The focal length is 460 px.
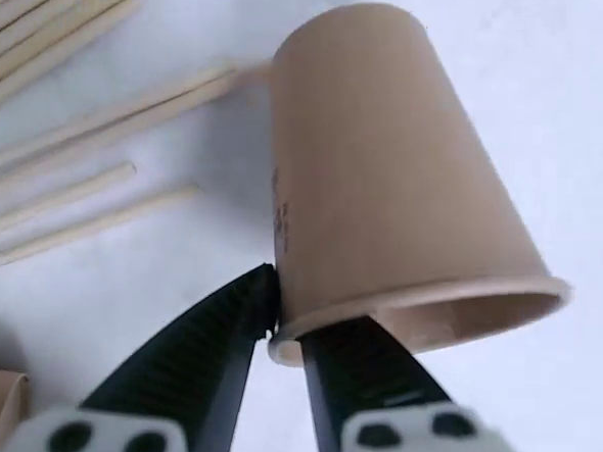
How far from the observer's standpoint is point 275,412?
0.674 feet

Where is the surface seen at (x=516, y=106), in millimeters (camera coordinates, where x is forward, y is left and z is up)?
(181, -84, 47)

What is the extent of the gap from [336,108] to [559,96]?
11.1 cm

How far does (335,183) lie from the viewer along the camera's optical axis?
11.4 cm

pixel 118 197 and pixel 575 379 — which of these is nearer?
pixel 118 197

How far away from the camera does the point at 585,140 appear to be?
187 millimetres

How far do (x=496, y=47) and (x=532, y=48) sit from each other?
0.049 ft

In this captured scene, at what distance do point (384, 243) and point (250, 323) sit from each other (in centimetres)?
4.1

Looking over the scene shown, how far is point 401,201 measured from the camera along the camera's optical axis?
10.4cm

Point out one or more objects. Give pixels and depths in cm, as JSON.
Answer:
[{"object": "paper cup", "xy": [377, 153], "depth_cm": 11.2}]

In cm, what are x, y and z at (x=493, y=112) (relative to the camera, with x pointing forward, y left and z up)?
(18.2, -7.6, 4.5)

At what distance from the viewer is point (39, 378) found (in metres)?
0.190

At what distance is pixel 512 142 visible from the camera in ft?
0.605

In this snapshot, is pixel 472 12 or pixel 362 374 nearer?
pixel 362 374

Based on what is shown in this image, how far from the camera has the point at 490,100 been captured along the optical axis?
0.181 m

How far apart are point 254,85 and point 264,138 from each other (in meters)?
0.020

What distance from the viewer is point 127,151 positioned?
0.173m

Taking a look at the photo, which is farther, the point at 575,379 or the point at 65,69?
the point at 575,379
